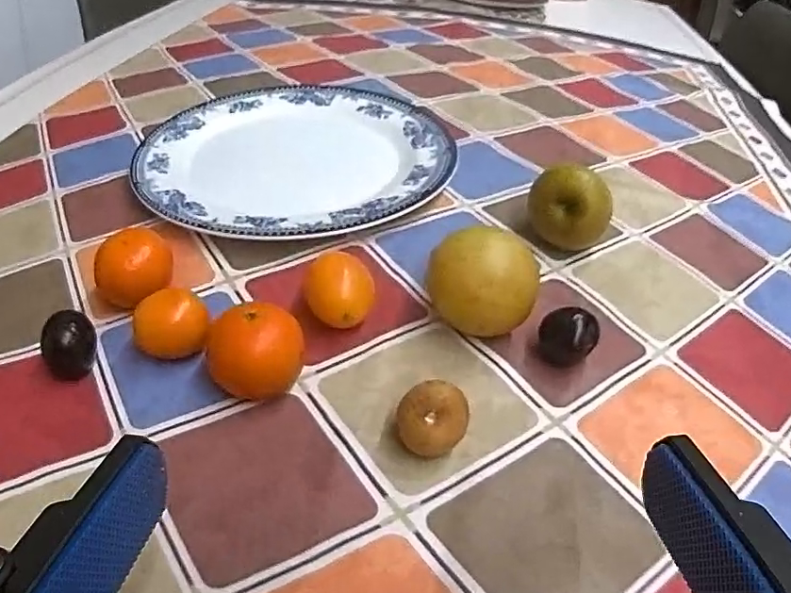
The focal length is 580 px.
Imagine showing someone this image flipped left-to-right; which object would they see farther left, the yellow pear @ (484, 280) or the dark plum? the yellow pear
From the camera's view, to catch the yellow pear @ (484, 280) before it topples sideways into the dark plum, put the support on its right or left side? left
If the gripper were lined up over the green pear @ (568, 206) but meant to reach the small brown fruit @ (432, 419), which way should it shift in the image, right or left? left
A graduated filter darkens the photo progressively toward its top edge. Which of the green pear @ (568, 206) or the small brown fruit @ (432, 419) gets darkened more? the green pear
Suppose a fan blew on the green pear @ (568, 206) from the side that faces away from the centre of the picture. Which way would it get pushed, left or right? left
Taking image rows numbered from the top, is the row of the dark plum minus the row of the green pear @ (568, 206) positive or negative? positive
